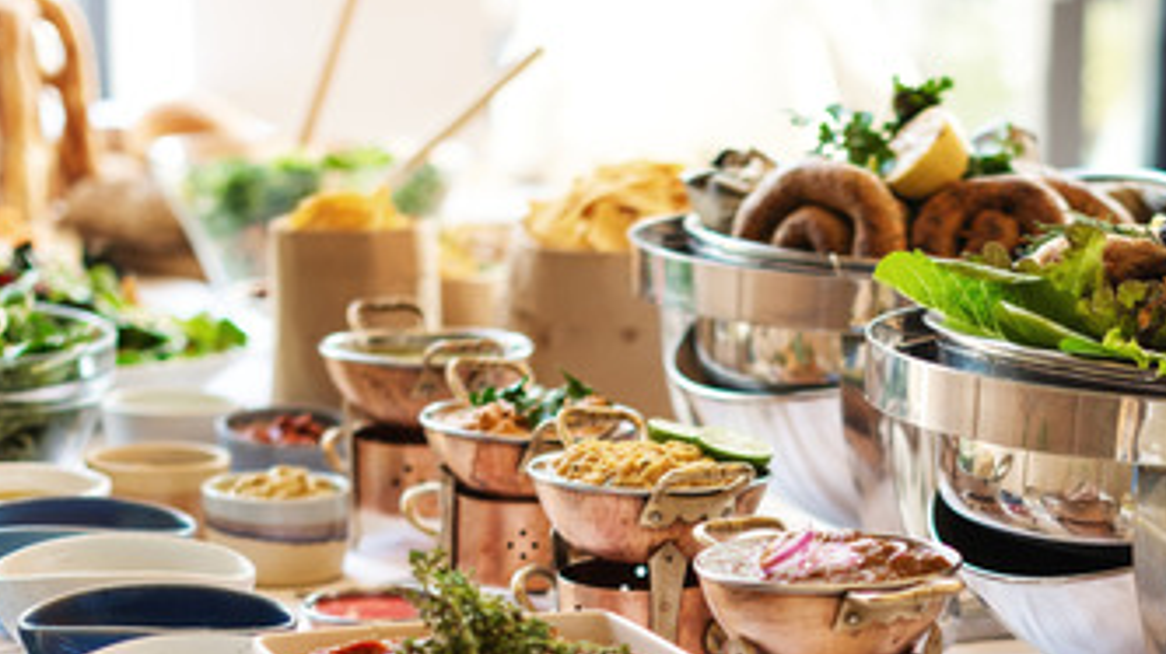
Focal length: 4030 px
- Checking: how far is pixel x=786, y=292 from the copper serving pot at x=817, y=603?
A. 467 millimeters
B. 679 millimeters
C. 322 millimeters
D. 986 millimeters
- B
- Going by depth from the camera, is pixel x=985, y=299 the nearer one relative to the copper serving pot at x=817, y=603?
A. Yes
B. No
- B
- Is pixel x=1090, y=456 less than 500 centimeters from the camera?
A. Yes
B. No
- A
